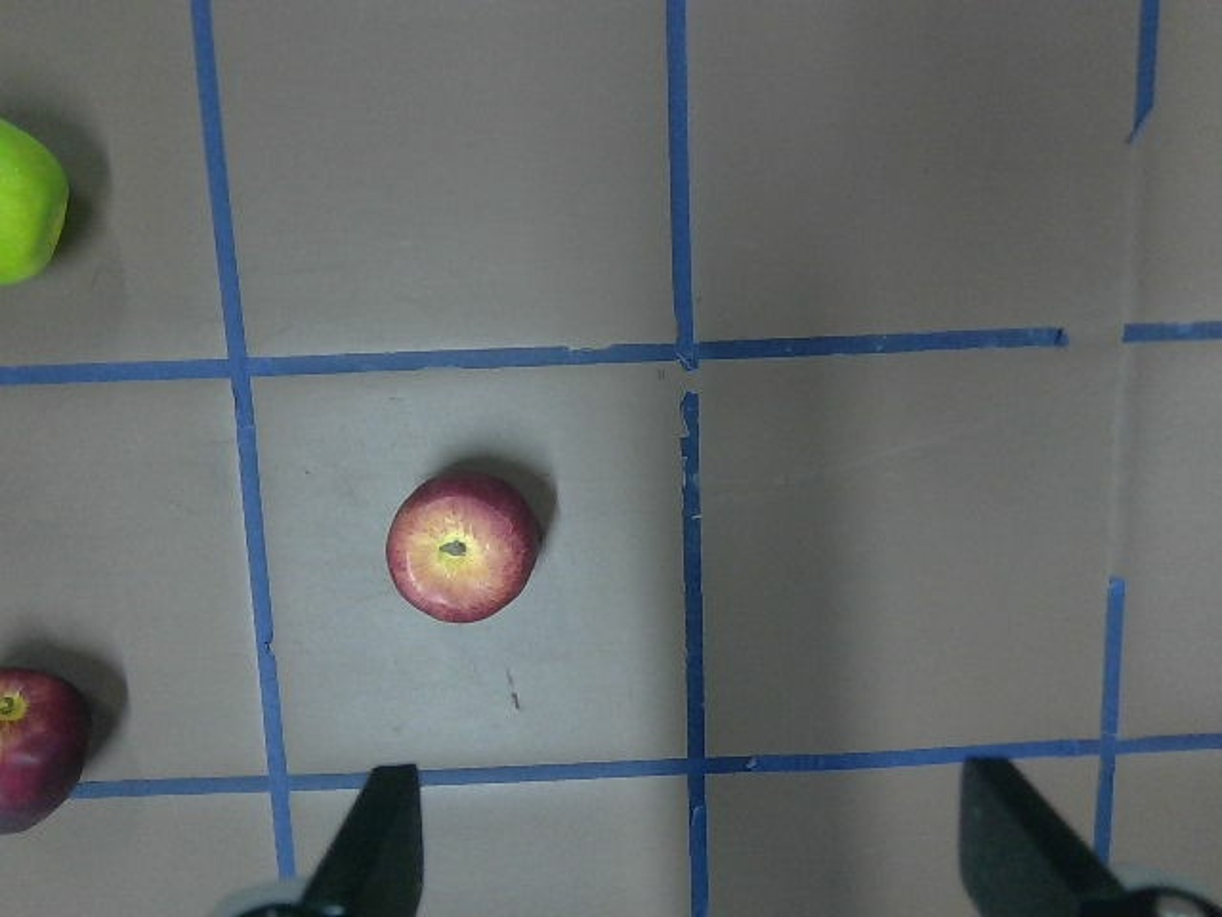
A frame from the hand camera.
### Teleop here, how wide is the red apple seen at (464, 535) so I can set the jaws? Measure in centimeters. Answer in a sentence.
The estimated width of the red apple seen at (464, 535) is 7.5 centimeters.

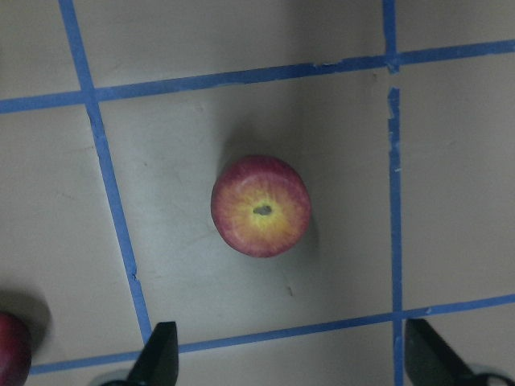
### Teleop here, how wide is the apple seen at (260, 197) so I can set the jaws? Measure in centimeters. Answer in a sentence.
The estimated width of the apple seen at (260, 197) is 6.9 centimeters.

